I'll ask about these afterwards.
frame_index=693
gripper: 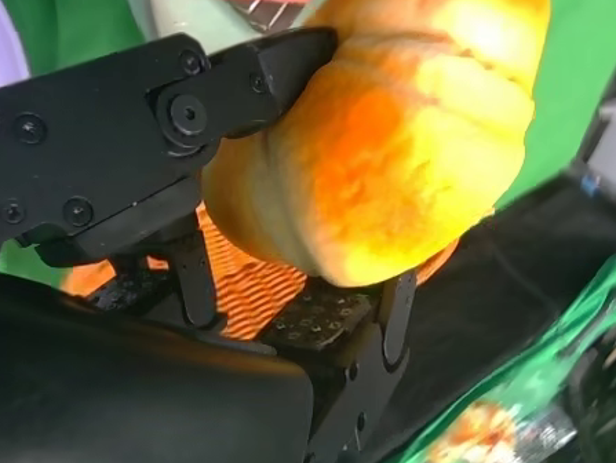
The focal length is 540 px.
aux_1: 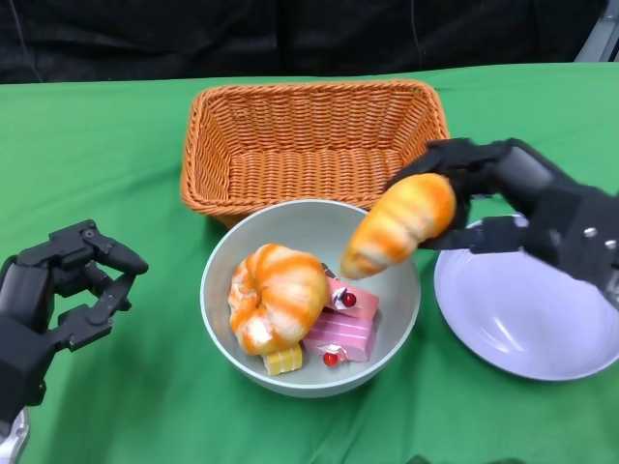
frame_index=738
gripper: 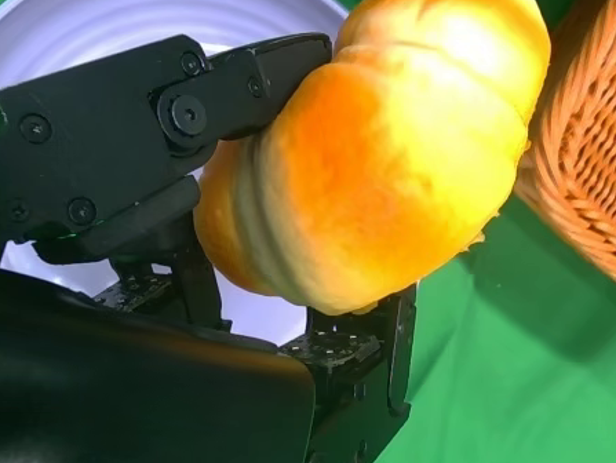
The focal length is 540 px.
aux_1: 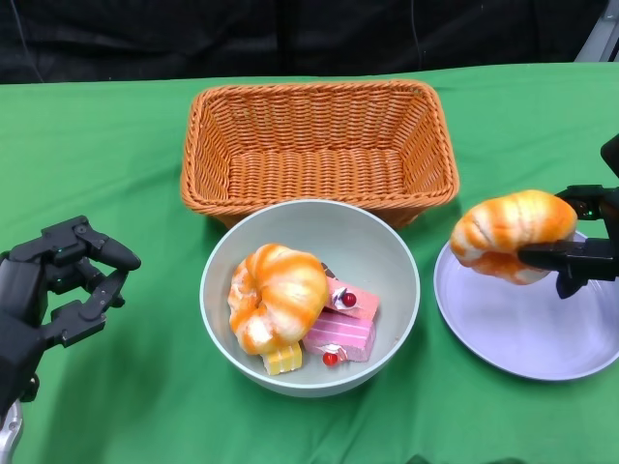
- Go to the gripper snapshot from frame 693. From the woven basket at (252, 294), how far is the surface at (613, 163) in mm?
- 2577 mm
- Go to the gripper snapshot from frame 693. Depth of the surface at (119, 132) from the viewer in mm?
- 74 mm
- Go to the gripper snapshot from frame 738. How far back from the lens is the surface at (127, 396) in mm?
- 55 mm
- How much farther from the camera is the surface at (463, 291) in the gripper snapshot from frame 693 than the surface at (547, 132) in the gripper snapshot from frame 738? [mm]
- 761 mm
